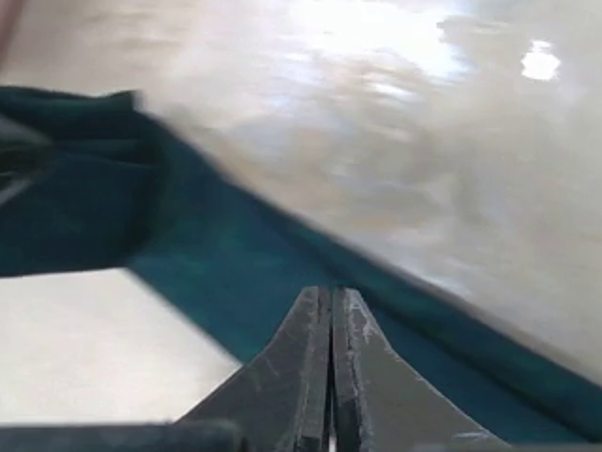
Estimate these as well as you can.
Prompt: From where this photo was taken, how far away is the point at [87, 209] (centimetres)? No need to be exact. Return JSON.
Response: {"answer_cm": 24}

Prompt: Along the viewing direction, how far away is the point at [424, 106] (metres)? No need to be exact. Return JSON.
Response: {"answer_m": 0.21}

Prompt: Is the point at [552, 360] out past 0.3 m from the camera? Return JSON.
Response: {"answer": false}

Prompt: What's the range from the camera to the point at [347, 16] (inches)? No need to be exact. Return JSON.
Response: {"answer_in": 9}

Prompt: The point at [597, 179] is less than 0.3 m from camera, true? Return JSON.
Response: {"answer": true}

